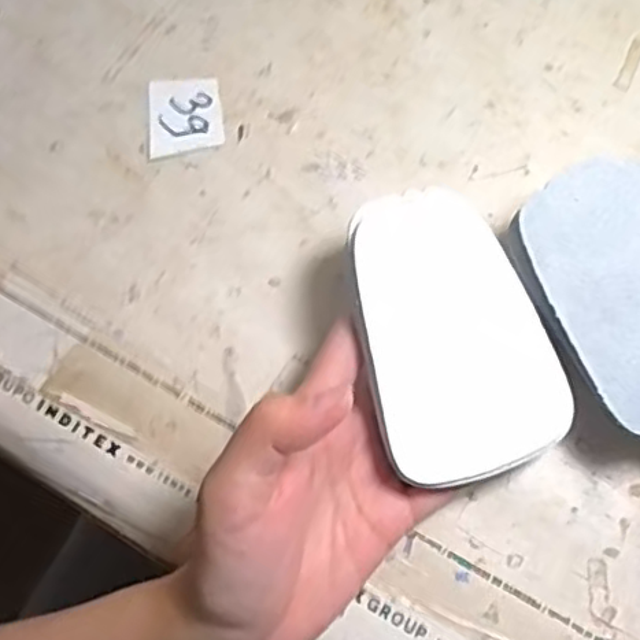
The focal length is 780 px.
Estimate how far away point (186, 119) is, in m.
0.354
